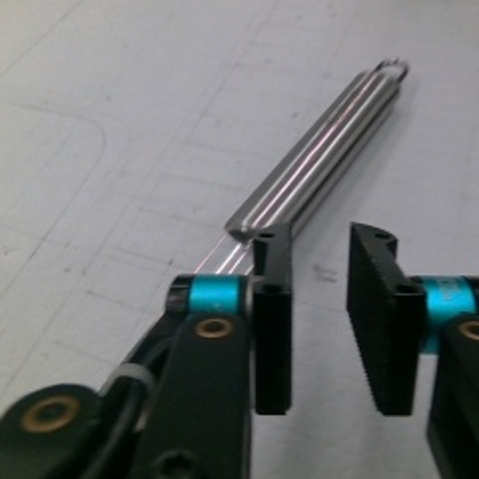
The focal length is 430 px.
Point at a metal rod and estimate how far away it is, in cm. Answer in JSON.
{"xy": [284, 200], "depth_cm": 15.5}
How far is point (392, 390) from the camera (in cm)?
8.0
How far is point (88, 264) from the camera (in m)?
0.165
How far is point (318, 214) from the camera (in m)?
0.167
